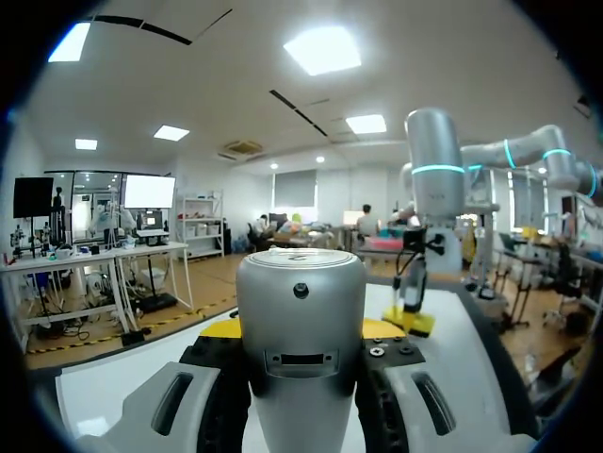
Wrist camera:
Does point (311, 92) appear deeper in the image than point (202, 254)? no
Does point (390, 97) appear deeper in the image than point (217, 76)? yes
Does point (183, 125) appear deeper in the image than point (228, 158)? no
How far is point (421, 347) from point (311, 92), in m? No need to be exact. 2.7m
